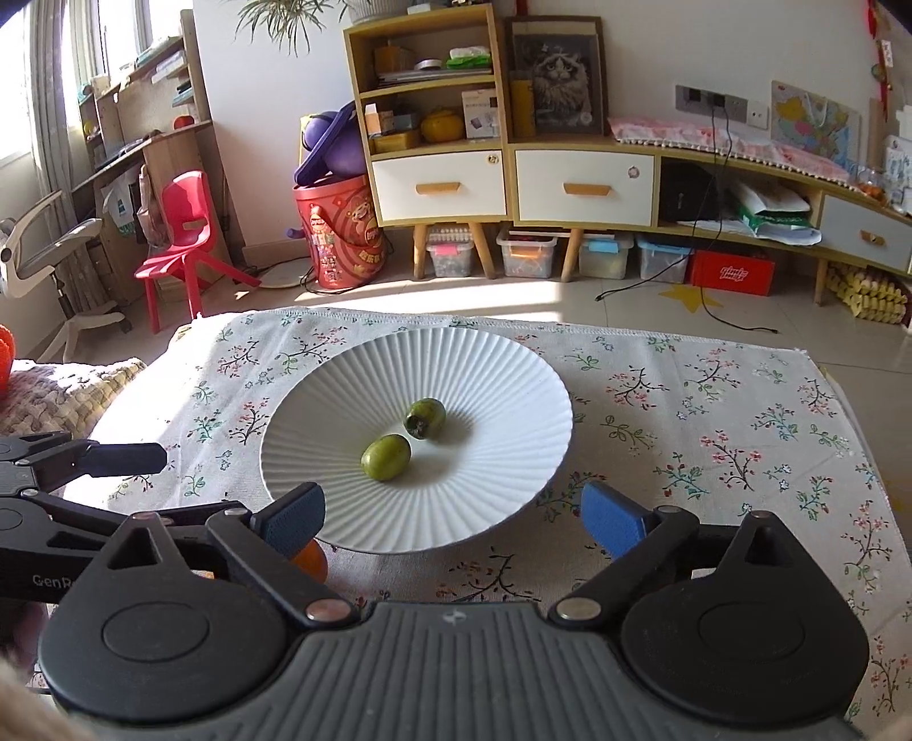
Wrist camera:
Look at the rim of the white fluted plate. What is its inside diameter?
7.4 inches.
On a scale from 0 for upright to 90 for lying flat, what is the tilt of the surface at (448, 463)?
78 deg.
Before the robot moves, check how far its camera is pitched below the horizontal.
37 deg.
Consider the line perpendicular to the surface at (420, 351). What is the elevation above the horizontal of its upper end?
62 deg.
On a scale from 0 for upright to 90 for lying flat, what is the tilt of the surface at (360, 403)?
65 deg.
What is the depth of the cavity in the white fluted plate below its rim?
1.4 inches.
